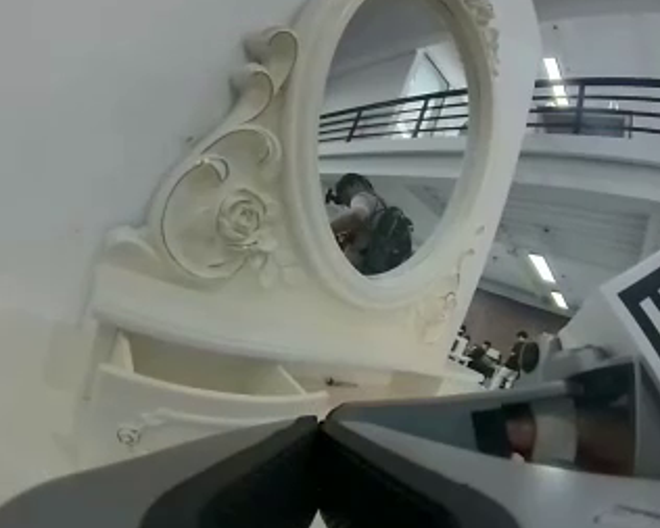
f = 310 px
<question>Find the distance between the drawer at pixel <199, 403> and the camera. Use m. Return JSON.</question>
<answer>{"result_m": 0.167}</answer>
<question>what depth is the point at <427, 493> at
Use m. Return JSON.</question>
<answer>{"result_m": 0.061}</answer>
<question>What's the depth of the point at <46, 74> in this frame (m)? Return JSON.</question>
<answer>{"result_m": 0.218}</answer>
<question>Work out how far the point at <186, 435> is from the camera's viewpoint. Use m. Return JSON.</question>
<answer>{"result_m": 0.163}</answer>
<question>Is the point at <548, 72> farther from the camera than the point at <170, 140>, or is it the other way around? Return JSON.</question>
<answer>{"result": "point at <548, 72>"}</answer>
<question>Along the viewing direction, how far away is the point at <239, 7> (m)? Return JSON.</question>
<answer>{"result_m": 0.320}</answer>
